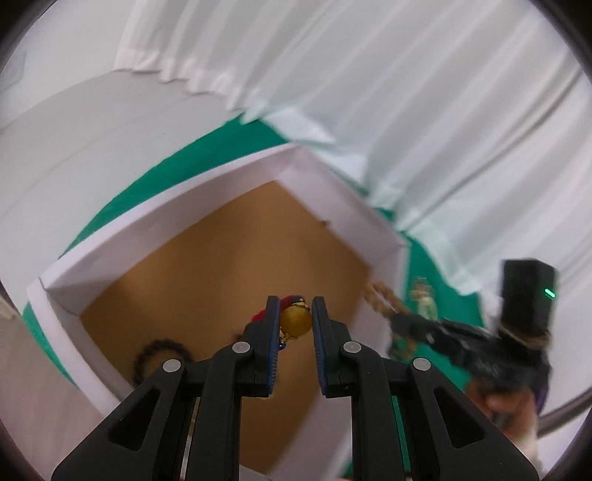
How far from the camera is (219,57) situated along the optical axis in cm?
49.8

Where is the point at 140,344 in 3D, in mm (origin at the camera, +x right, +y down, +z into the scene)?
(-177, 115, 204)

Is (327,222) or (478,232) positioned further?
(478,232)

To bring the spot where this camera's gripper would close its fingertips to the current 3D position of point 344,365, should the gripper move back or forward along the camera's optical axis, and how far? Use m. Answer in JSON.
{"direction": "back", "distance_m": 0.061}

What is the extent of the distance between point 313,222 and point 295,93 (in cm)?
37.7

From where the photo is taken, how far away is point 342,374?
0.07m

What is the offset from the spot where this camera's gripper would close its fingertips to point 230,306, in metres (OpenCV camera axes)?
(-0.083, 0.047, 0.162)

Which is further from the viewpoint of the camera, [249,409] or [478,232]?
[478,232]

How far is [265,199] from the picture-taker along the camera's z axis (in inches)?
17.36

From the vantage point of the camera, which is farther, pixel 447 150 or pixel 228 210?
pixel 447 150

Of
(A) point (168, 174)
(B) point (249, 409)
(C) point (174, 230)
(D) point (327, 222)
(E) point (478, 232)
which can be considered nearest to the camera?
(B) point (249, 409)

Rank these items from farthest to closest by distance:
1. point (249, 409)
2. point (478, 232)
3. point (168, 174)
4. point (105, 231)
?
1. point (478, 232)
2. point (168, 174)
3. point (249, 409)
4. point (105, 231)

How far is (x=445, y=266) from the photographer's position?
0.70 metres

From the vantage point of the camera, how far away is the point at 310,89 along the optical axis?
1.699 ft

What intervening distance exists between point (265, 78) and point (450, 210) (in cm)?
68.1

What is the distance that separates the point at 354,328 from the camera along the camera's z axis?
35.7cm

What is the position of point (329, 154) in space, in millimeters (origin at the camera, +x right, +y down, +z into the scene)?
(111, -274, 636)

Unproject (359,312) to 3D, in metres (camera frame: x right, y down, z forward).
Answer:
(0.122, 0.121, 0.389)

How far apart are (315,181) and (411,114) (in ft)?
1.15

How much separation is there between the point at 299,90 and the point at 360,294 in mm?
544

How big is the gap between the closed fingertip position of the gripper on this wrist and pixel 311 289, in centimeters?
25.2

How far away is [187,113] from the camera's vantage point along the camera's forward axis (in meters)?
0.51

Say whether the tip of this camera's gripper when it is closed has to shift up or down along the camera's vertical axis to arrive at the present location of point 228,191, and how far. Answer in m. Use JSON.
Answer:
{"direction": "up", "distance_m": 0.122}

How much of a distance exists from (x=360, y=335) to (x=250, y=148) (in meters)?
0.48

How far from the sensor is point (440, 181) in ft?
1.79

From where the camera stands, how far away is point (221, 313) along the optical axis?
0.919 ft

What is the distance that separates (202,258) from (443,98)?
0.68m
